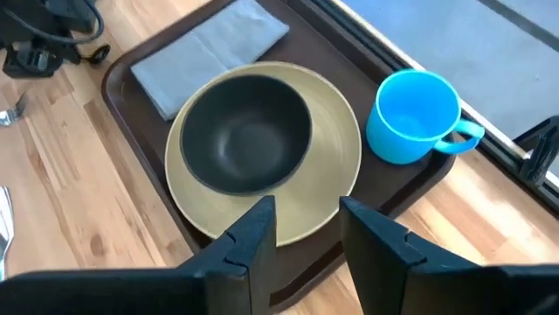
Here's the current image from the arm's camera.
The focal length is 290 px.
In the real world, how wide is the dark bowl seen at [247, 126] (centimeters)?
approximately 14.7 centimeters
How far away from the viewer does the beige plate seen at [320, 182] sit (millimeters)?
approximately 364 millimeters
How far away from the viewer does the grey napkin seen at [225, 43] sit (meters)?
approximately 0.458 meters
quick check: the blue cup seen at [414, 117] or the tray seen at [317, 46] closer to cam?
the blue cup
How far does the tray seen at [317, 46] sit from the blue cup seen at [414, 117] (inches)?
approximately 7.5 inches
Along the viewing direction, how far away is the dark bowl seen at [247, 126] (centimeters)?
approximately 37.7 centimeters
